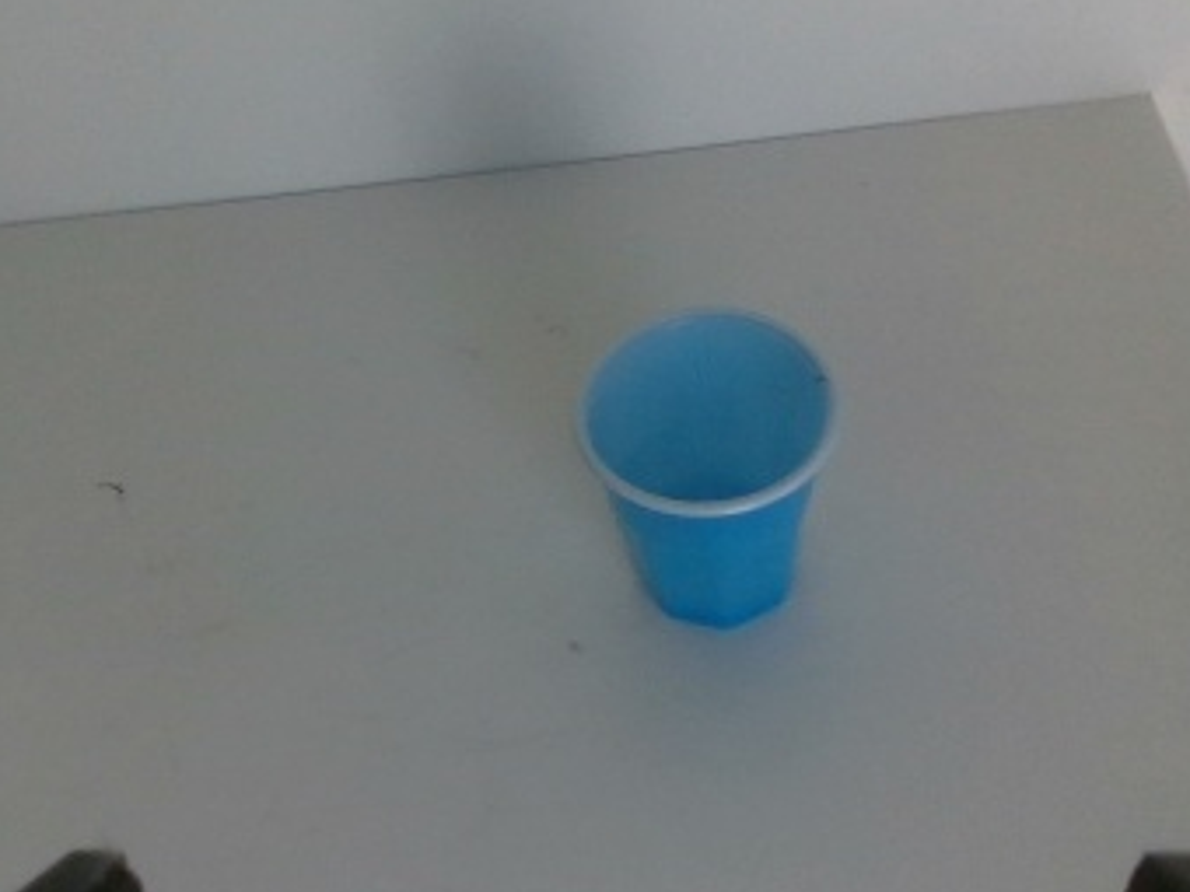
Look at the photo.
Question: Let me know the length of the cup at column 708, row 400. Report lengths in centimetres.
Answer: ~9.0 cm

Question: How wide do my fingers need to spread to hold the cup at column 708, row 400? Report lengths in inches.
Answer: ~2.5 in

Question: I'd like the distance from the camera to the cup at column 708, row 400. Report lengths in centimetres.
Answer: ~45.1 cm

